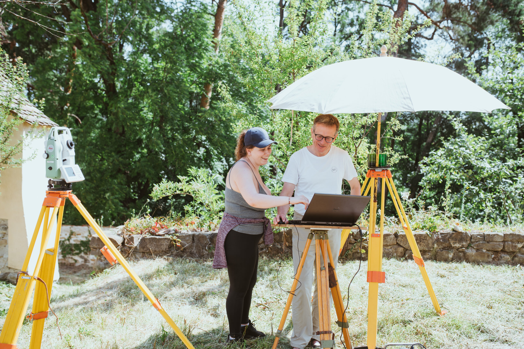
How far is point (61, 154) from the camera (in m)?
2.256
